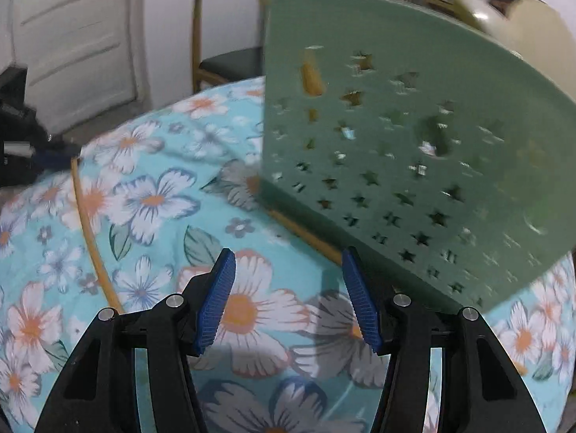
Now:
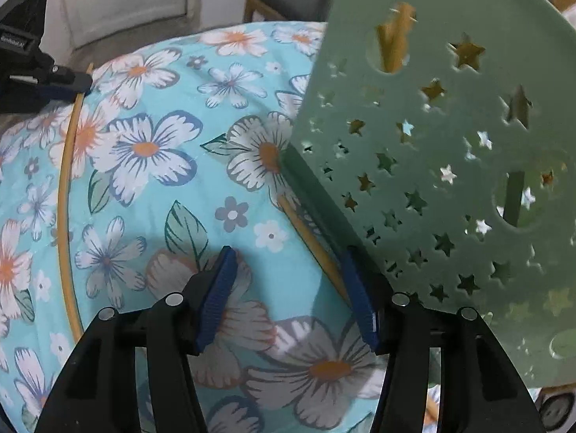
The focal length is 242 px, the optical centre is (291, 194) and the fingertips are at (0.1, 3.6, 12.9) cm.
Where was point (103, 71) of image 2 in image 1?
[92, 147]
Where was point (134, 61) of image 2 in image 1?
[120, 135]
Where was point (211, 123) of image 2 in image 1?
[202, 171]
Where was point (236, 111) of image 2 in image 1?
[220, 159]
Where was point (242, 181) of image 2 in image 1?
[241, 206]
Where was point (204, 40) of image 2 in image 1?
[176, 110]
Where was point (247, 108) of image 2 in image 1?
[228, 155]
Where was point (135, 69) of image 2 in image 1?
[124, 141]
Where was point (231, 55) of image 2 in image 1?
[202, 117]
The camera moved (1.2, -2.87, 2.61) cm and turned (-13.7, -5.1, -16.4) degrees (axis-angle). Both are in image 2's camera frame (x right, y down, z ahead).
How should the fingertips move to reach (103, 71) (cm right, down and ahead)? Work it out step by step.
Same point in image 1: (92, 147)
Lens distortion: too large to triangulate
Depth by eye ≈ 13.5 cm
Right of the camera ≈ -15.6 cm
Down from the camera ≈ -10.2 cm
Offset = (right, down, depth) − fingertips = (-15.6, -10.2, 13.5) − (0.1, 3.6, 12.9) = (-15.7, -13.8, 0.6) cm
If I closed now, would that point be between the fingertips? no
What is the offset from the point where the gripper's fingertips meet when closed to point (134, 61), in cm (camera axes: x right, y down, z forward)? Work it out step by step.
Same point in image 1: (120, 135)
Lens distortion: too large to triangulate
Depth by eye ≈ 14.3 cm
Right of the camera ≈ -12.6 cm
Down from the camera ≈ -10.8 cm
Offset = (right, down, depth) − fingertips = (-12.6, -10.8, 14.3) − (0.1, 3.6, 12.9) = (-12.7, -14.4, 1.4) cm
If I closed now, would that point be between the fingertips? no
